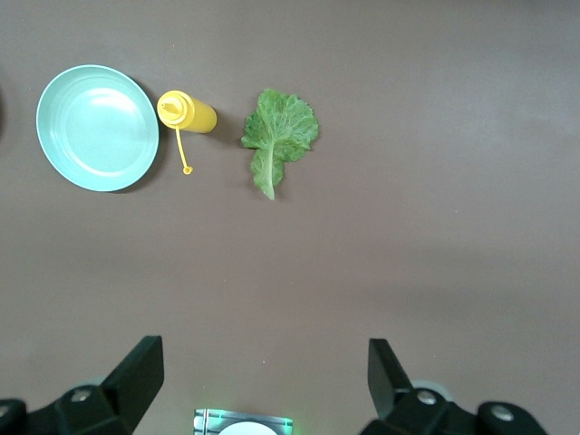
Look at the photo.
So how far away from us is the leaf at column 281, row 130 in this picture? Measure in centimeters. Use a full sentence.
Along the camera's viewing axis, the leaf at column 281, row 130 is 56.6 centimeters out.

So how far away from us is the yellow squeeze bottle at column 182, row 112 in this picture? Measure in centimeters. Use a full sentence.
Along the camera's viewing axis, the yellow squeeze bottle at column 182, row 112 is 43.6 centimeters out.

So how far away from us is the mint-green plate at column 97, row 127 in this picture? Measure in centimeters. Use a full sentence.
Along the camera's viewing axis, the mint-green plate at column 97, row 127 is 58.3 centimeters out.

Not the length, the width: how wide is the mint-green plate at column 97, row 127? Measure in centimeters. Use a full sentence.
The physical width of the mint-green plate at column 97, row 127 comes out to 19.7 centimeters.

